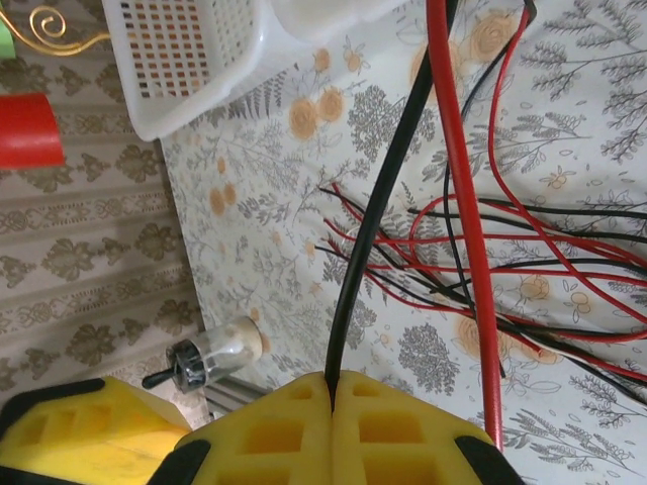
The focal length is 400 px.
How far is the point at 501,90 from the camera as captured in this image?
0.24 metres

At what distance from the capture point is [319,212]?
394 millimetres

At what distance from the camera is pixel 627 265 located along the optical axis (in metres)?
0.21

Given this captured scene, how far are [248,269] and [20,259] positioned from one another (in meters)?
0.35

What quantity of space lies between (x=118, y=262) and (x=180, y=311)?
0.457 feet

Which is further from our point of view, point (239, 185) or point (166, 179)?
point (166, 179)

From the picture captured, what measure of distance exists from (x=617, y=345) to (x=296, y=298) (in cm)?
30.5

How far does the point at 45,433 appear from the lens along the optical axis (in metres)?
0.14

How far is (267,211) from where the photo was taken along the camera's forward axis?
45.9 centimetres

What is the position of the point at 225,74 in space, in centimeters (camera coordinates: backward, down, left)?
(-27.3, -11.7, 7.0)

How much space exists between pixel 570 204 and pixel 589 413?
0.13 meters

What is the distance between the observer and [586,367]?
240 millimetres

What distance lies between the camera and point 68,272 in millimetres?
612

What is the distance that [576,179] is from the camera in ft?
0.74

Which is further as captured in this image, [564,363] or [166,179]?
[166,179]

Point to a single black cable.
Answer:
(369, 232)

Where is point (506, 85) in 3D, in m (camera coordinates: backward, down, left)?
(-0.242, -0.097, -0.111)

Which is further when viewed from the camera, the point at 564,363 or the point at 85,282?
the point at 85,282
